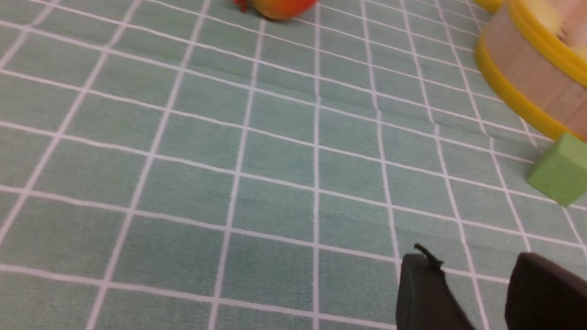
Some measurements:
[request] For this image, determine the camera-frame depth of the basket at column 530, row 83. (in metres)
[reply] about 0.405 metres
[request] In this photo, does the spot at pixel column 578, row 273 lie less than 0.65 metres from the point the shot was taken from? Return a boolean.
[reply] true
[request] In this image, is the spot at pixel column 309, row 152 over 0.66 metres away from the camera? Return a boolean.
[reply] false
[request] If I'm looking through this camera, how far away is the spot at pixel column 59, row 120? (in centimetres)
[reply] about 25.3 centimetres
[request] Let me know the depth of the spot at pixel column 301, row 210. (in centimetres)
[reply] about 26.1 centimetres
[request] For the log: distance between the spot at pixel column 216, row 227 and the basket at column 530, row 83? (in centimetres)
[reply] about 32.0 centimetres
